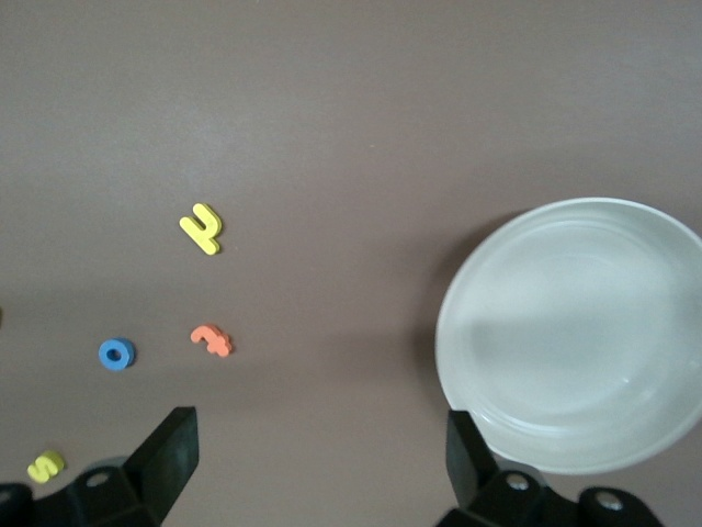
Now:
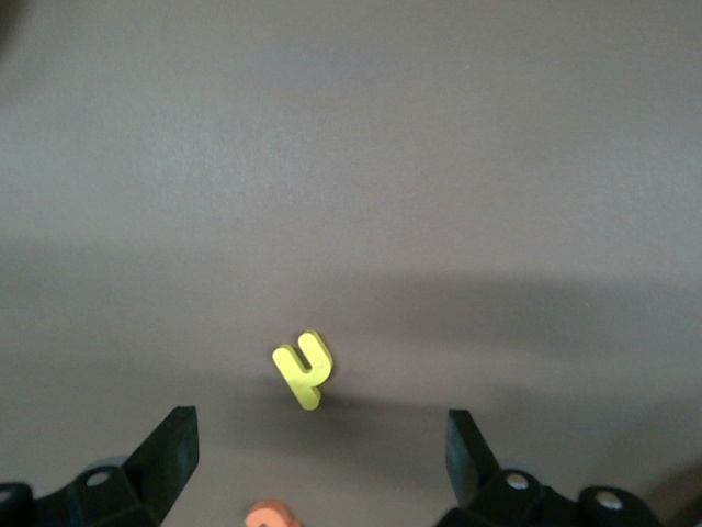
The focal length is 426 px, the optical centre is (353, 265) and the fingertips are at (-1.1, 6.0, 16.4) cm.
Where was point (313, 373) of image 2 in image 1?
[207, 229]
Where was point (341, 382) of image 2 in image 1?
[231, 234]
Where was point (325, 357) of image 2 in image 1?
[213, 217]
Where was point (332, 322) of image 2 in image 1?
[216, 195]
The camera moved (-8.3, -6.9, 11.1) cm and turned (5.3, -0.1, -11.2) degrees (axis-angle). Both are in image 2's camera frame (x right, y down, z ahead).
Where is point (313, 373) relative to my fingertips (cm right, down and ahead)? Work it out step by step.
Same point in image 1: (207, 229)
Lens distortion: small
Without the rotation = (207, 229) rotated by (-5.3, 0.1, 11.2) degrees = (215, 241)
Shift in y = 241 - 373 = -132 px
Pixels from centre = 241 - 265 = -24 px
Depth = (focal length × move down - pixels from centre × move ahead) / shift = (426 × (-6.9) - (-24) × 11.1) / (-132) = (-2939.4 - (-266.4)) / (-132) = -2673 / (-132) = 20.2 cm
Right of the camera = (x - centre x) × depth / focal length = (313 - 353) × 20.2 / 426 = -1.9 cm
Down from the camera = (y - centre y) × depth / focal length = (373 - 265) × 20.2 / 426 = 5.1 cm
From the fingertips = (right, down, depth) - fingertips = (-1.9, 5.1, 20.2) - (-1.1, 6.0, 16.4) = (-0.8, -0.9, 3.8) cm
Between the fingers? no
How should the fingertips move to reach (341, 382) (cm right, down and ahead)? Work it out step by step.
Same point in image 1: (231, 234)
Lens distortion: small
Without the rotation = (231, 234) rotated by (-5.3, 0.1, 11.2) degrees = (237, 250)
Shift in y = 250 - 382 = -132 px
Pixels from centre = 250 - 265 = -15 px
Depth = (focal length × move down - pixels from centre × move ahead) / shift = (426 × (-6.9) - (-15) × 11.1) / (-132) = (-2939.4 - (-166.5)) / (-132) = -2772.9 / (-132) = 21.0 cm
Right of the camera = (x - centre x) × depth / focal length = (341 - 353) × 21.0 / 426 = -0.6 cm
Down from the camera = (y - centre y) × depth / focal length = (382 - 265) × 21.0 / 426 = 5.8 cm
From the fingertips = (right, down, depth) - fingertips = (-0.6, 5.8, 21.0) - (-1.1, 6.0, 16.4) = (0.5, -0.2, 4.6) cm
Between the fingers? no
